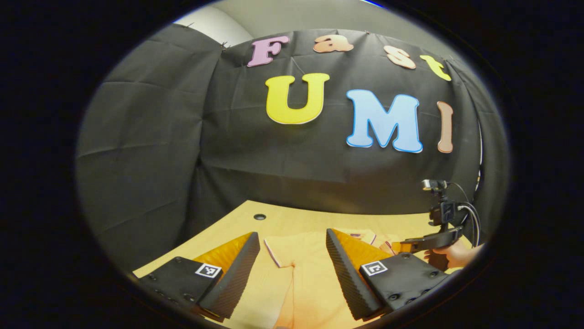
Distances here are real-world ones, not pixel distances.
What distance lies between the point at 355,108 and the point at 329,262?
2.307 feet

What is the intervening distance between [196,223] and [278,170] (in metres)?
0.843

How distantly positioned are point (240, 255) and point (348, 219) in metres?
0.634

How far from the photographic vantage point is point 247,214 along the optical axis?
63.4cm

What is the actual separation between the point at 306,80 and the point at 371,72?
364 millimetres

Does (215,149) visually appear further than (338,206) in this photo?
Yes

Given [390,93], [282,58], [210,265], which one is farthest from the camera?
[282,58]

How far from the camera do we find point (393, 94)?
504 millimetres

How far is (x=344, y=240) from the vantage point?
111mm

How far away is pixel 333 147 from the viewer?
64.2 cm

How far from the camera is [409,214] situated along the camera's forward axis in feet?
1.851

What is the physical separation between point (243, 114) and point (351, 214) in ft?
2.789

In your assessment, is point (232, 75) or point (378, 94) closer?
point (378, 94)

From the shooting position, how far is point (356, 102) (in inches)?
22.62

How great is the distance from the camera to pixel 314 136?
0.661 metres

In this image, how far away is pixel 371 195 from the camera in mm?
615

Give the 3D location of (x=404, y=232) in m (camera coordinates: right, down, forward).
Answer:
(0.487, 0.315, 0.429)

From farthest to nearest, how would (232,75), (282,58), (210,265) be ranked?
(232,75)
(282,58)
(210,265)

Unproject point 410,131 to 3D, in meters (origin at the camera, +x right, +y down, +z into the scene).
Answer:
(0.563, -0.200, 0.502)

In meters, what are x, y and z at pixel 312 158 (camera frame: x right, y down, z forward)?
(0.094, -0.054, 0.678)

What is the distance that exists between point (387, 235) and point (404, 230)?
0.111 m

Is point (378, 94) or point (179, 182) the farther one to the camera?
point (179, 182)

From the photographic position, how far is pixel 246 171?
0.789 metres
